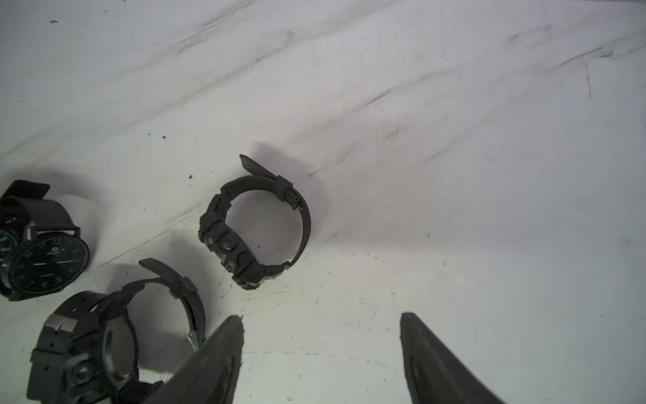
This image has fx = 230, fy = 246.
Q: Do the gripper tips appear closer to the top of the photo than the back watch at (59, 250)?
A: No.
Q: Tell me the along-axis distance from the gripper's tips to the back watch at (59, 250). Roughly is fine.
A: The back watch at (59, 250): 0.06 m.
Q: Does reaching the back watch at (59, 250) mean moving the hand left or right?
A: From what I can see, left.
